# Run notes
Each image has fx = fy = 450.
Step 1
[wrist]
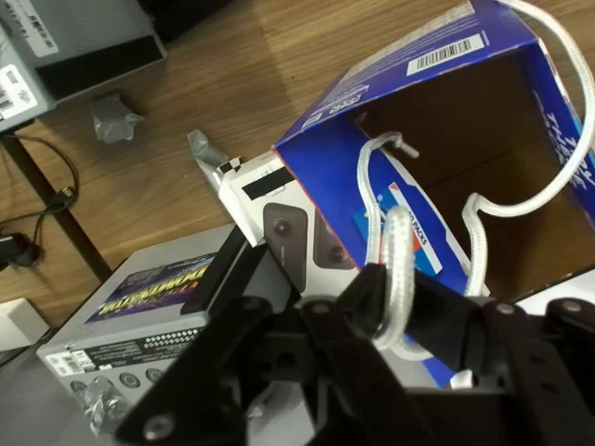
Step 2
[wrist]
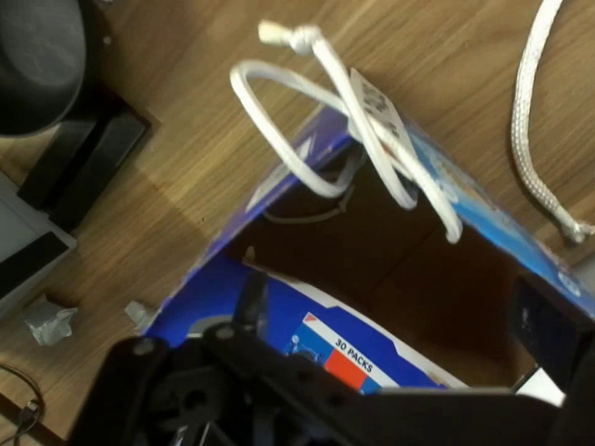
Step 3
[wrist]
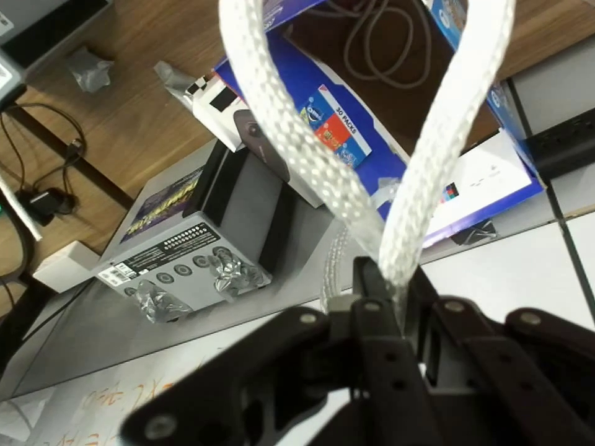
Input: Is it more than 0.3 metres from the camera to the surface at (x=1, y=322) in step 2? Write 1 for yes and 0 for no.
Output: 1
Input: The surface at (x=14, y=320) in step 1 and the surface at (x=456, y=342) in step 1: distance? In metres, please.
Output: 0.843 metres.
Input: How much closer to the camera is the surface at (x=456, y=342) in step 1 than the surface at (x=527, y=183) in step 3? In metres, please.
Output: 0.303 metres.
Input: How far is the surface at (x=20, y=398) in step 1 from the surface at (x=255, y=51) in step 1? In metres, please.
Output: 0.697 metres.
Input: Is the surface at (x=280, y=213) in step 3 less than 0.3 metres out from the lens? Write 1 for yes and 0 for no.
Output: 0
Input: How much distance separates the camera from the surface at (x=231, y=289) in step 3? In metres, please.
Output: 0.577 metres.
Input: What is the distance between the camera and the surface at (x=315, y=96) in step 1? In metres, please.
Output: 0.506 metres.
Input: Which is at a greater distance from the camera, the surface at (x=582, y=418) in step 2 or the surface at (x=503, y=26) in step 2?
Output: The surface at (x=503, y=26) in step 2.
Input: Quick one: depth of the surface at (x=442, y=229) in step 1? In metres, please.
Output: 0.365 metres.
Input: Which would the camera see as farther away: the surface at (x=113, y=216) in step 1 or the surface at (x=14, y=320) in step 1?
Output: The surface at (x=14, y=320) in step 1.
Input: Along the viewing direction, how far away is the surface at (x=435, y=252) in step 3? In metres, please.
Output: 0.494 metres.
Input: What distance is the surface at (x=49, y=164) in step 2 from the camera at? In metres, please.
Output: 0.456 metres.
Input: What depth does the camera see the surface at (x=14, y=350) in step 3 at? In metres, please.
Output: 0.935 metres.
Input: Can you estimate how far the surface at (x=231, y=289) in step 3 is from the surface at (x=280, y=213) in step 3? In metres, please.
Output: 0.150 metres.
